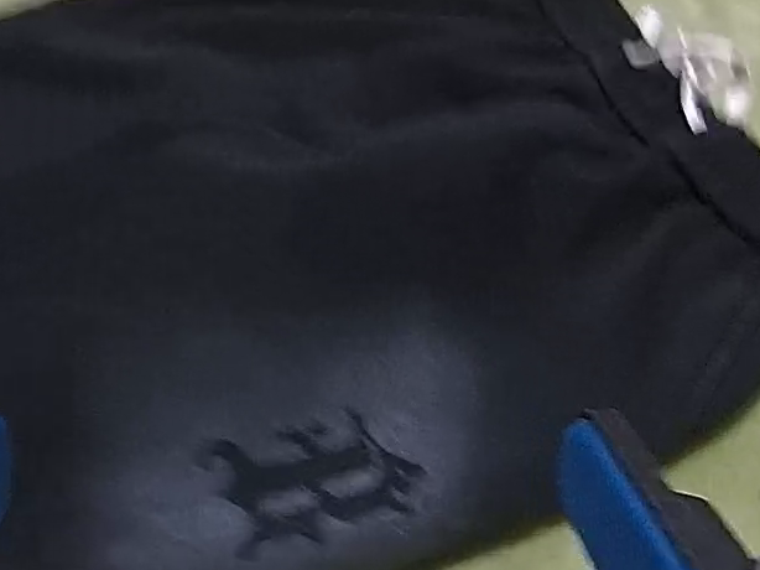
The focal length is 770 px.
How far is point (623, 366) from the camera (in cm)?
25.3
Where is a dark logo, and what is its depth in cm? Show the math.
Position in the image: (322, 475)
Endpoints: (231, 501), (405, 458)
Span in pixels = sqrt((405 - 231)**2 + (501 - 458)**2) = 179 px
Real span ~ 5.9 cm
Distance = focal length * real span / span in pixels = 770 * 5.9 / 179 = 25.4 cm
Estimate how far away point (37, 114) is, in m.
0.43
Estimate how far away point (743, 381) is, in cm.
23.7
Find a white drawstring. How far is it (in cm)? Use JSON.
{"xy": [707, 66], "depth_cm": 39.3}
